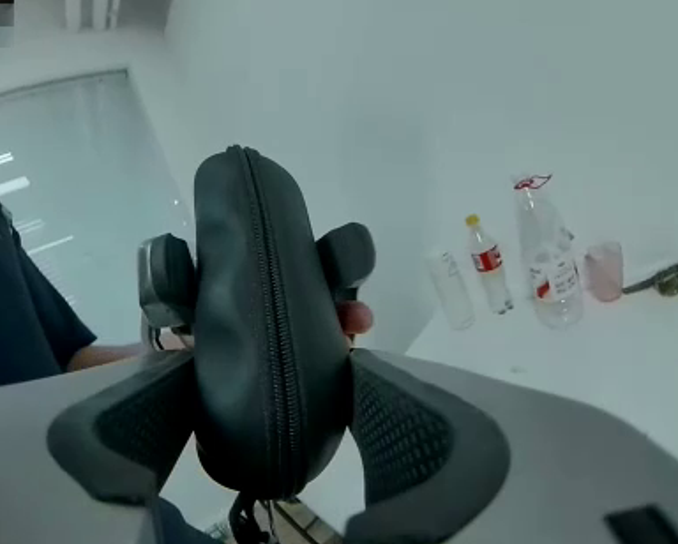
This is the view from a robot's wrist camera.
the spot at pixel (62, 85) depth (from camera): 0.675 m
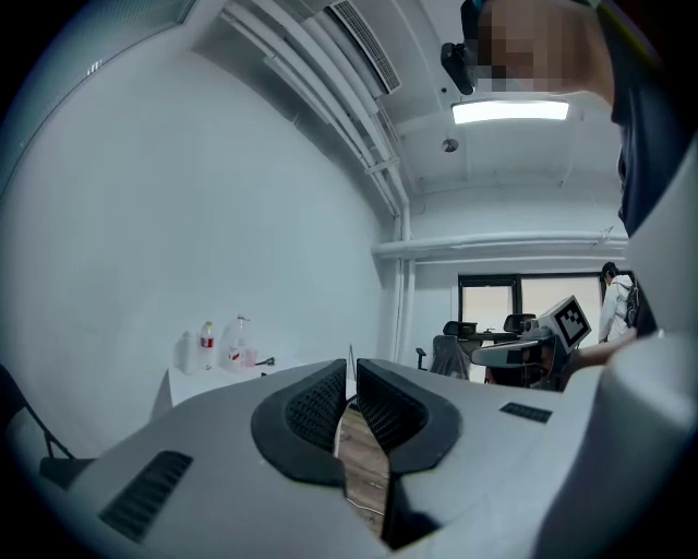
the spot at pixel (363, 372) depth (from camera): 0.099 m
